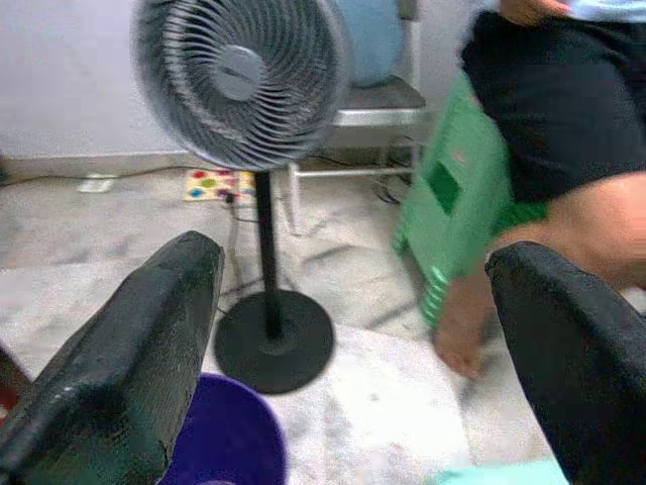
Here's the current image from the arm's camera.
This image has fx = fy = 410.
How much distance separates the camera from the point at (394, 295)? Roughly 1.135 m.
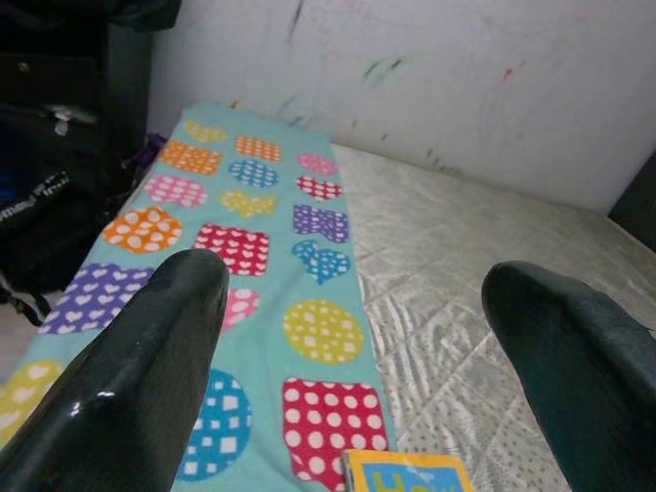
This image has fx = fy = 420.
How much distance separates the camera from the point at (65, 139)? Roughly 1.017 m.
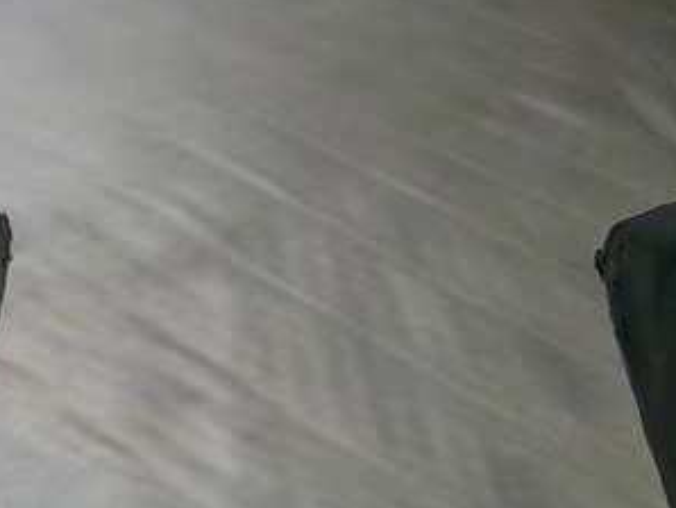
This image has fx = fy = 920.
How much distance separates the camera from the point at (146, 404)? Roughly 0.596 m.
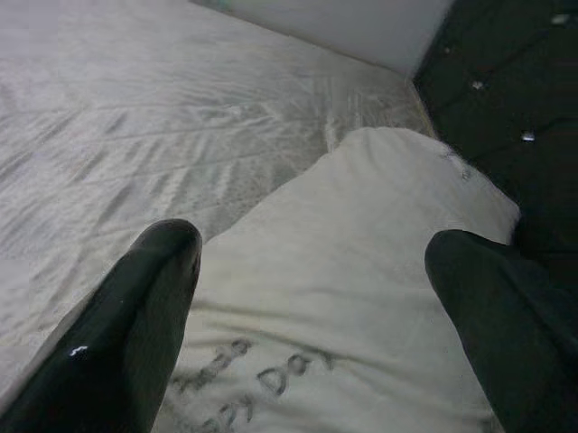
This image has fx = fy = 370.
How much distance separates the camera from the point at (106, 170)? Roughly 0.568 m.
